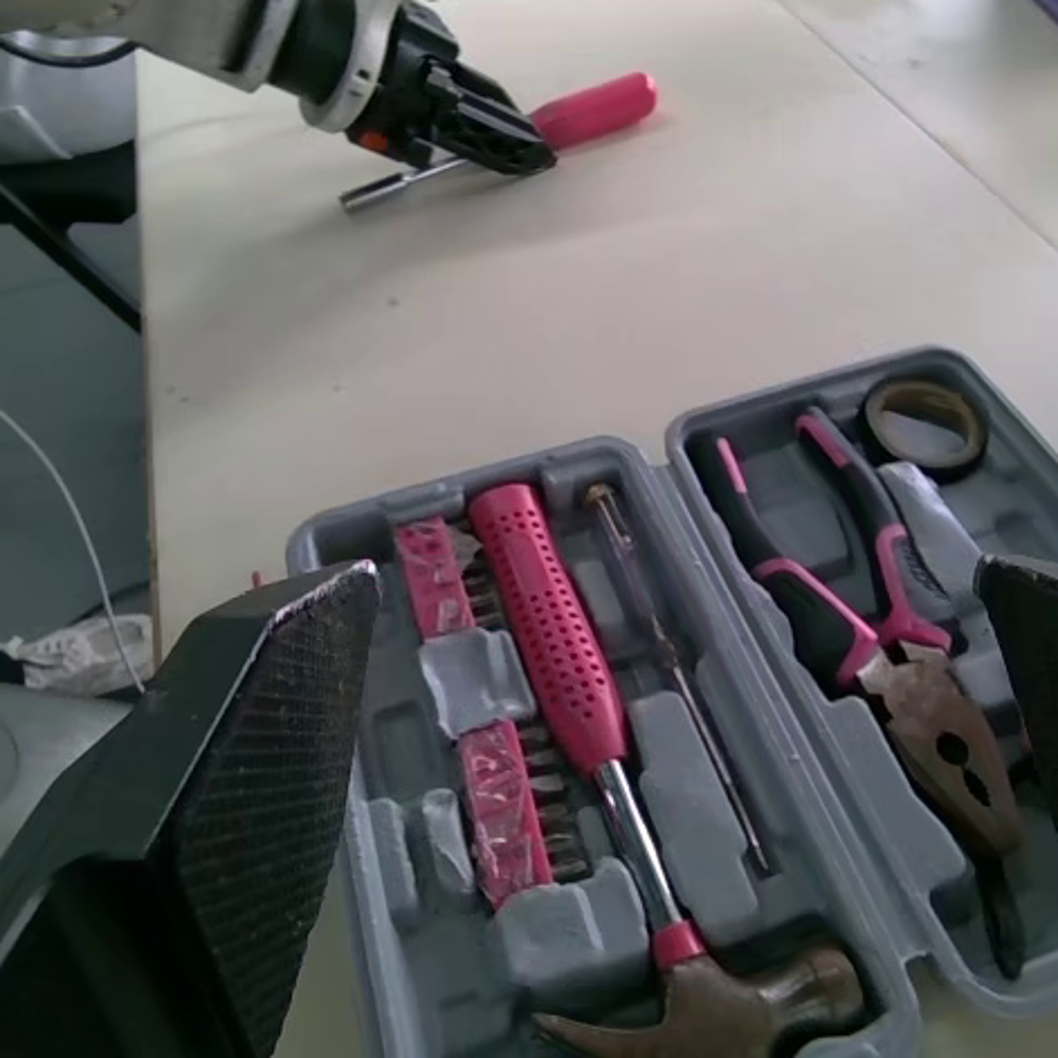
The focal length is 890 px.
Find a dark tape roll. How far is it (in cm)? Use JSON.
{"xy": [904, 400], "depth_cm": 31.8}
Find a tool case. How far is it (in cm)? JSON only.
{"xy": [868, 879], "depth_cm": 21.3}
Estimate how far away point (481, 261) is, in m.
0.397
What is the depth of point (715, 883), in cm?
21.7
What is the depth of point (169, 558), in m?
0.312
